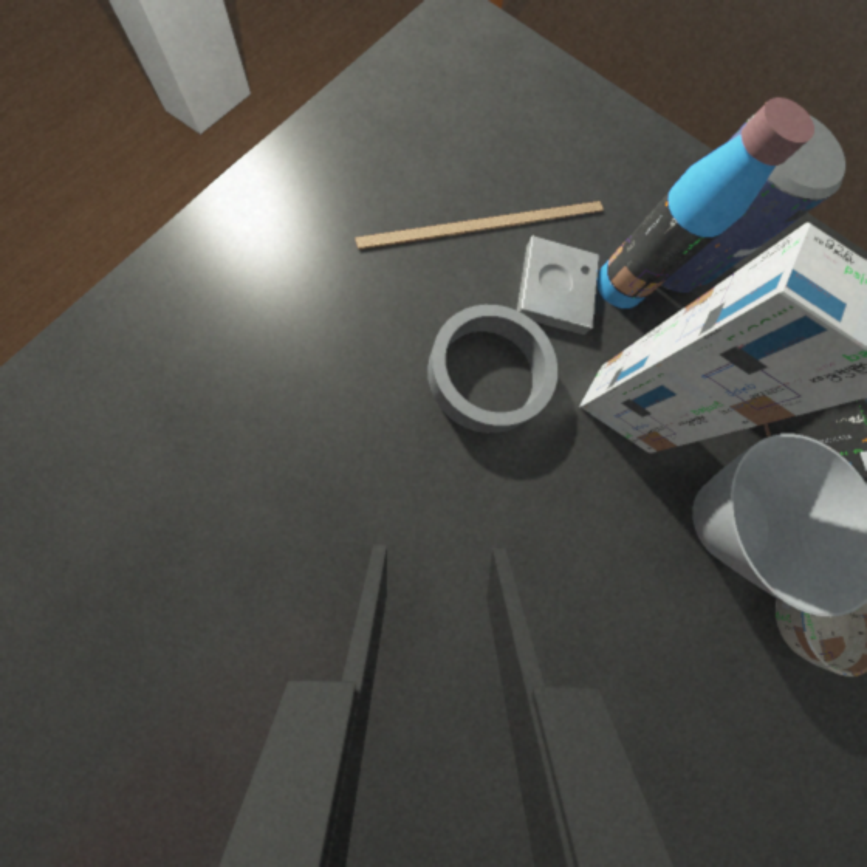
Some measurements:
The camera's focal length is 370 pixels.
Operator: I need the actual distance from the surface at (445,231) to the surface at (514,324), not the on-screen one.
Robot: 10.7 cm
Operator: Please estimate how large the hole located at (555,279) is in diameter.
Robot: 3.0 cm
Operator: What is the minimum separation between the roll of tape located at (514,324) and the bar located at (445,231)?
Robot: 8.2 cm
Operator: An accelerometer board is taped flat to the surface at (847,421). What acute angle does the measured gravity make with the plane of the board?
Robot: 0°
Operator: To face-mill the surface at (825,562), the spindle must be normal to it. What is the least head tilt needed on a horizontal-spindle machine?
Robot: 24°
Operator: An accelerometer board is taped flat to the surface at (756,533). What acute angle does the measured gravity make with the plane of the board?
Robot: 90°
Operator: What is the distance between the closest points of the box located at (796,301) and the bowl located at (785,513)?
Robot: 2.5 cm
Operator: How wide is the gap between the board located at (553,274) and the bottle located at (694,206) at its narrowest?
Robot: 0.6 cm
